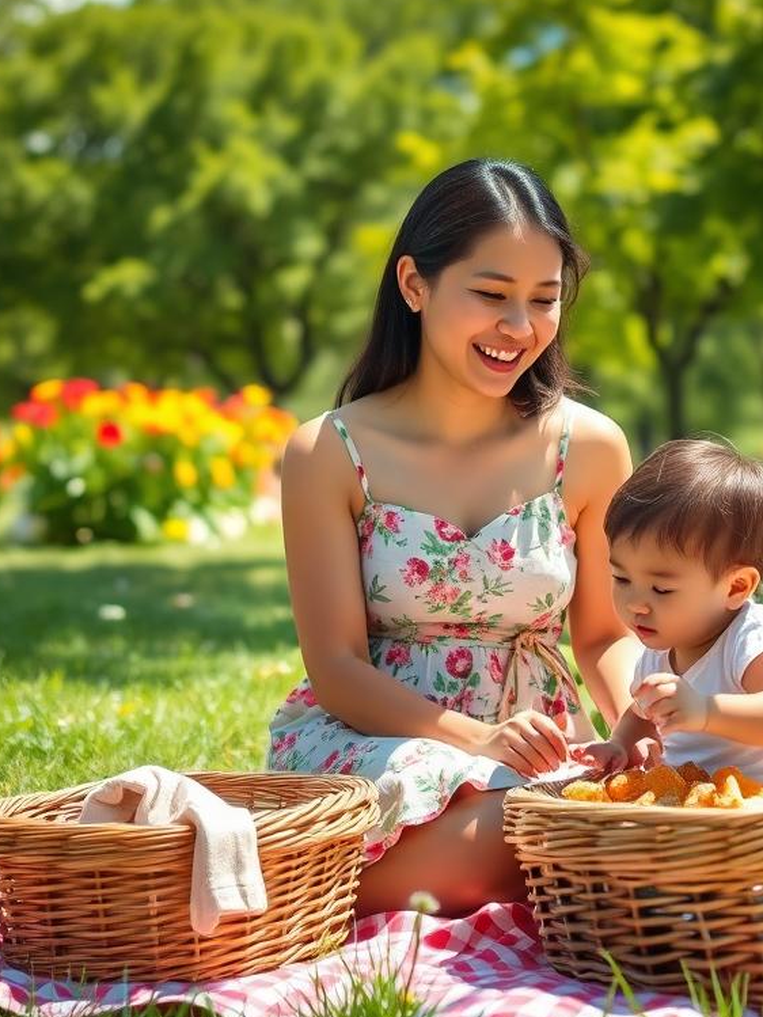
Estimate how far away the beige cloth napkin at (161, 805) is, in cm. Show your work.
Endpoints: (120, 774), (263, 912)
Physical span ~ 33.5 cm
Span in pixels = sqrt((263 - 120)**2 + (912 - 774)**2) = 199 px
Focal length ~ 1580 px
Distance from the camera = focal length * physical span / span in pixels = 1580 * 33.5 / 199 = 266.0 cm
